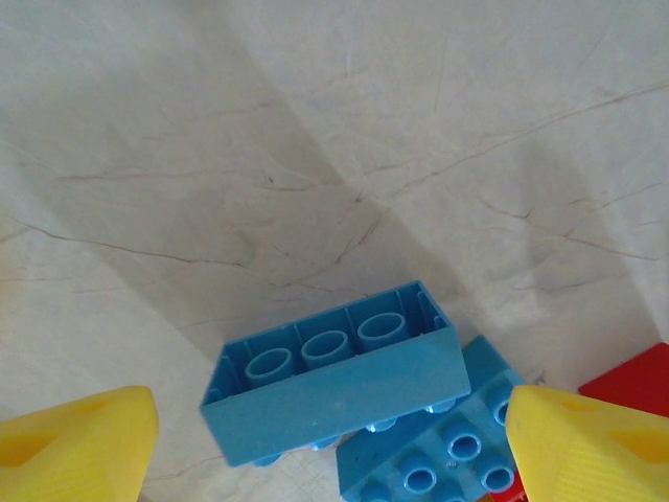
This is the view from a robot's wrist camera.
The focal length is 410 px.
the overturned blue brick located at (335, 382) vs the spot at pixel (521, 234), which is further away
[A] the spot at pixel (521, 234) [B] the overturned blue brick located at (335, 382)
[A]
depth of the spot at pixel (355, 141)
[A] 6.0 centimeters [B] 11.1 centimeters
[B]
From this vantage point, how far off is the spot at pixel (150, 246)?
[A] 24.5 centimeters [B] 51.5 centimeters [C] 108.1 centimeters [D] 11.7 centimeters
[D]
